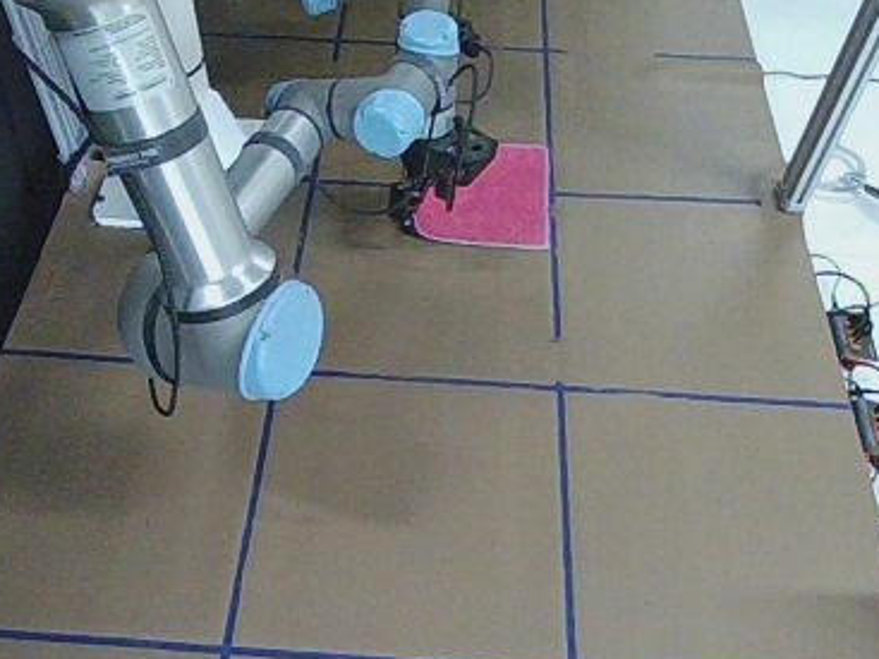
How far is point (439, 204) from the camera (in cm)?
143.2
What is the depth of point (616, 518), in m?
1.118
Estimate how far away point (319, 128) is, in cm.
110.4
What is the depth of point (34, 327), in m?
1.293
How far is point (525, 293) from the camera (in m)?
1.336
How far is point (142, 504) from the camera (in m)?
1.127
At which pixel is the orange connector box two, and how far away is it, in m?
(875, 410), 1.295 m
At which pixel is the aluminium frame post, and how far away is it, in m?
(837, 104), 1.263 m
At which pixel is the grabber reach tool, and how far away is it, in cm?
(841, 171), 162.6 cm
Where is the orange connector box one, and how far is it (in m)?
(853, 331), 1.372 m
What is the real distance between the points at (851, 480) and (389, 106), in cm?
76.3
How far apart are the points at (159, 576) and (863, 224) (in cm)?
134.1
